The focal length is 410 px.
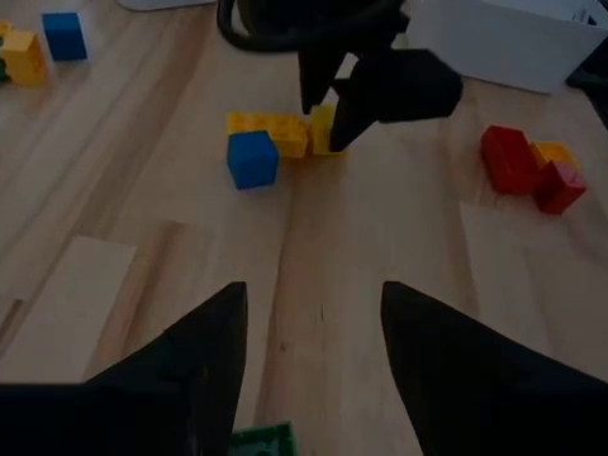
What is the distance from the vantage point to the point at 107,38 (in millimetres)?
400

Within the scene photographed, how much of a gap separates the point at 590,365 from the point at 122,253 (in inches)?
12.32

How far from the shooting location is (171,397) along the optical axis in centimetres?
5.4

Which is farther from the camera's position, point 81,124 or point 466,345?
point 81,124

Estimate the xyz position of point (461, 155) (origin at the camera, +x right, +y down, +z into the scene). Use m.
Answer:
(0.146, -0.068, 0.389)

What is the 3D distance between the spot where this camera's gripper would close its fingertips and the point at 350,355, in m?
0.149

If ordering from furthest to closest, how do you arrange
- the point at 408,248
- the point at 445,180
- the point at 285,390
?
the point at 445,180, the point at 408,248, the point at 285,390

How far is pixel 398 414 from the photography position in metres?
0.230

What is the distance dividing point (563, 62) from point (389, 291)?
483 mm

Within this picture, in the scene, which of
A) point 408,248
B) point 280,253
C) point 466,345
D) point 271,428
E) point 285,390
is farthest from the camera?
point 408,248

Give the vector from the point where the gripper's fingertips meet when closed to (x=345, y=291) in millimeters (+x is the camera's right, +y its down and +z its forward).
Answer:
(23, 22, 163)

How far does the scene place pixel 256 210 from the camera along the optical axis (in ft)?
0.984

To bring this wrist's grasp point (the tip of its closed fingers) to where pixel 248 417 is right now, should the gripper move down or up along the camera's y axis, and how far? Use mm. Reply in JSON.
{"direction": "down", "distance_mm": 79}

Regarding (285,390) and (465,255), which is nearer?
(285,390)

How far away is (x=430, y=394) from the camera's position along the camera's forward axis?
80 mm

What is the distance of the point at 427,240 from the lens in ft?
1.034

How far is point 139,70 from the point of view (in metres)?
0.378

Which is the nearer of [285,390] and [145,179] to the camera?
[285,390]

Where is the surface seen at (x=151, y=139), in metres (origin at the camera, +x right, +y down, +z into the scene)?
(-0.123, -0.071, 0.324)

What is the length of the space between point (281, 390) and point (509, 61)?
1.422 ft

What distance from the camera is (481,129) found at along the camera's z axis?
16.59 inches

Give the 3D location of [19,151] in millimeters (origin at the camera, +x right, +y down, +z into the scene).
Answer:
(-211, -57, 291)

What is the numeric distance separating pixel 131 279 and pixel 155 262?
0.059 ft

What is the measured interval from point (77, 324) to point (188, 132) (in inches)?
7.05

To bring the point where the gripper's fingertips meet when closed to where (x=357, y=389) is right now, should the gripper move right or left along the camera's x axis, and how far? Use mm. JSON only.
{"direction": "right", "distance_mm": 27}

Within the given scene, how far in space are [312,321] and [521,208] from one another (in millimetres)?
221

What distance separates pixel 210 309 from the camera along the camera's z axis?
8.6 cm
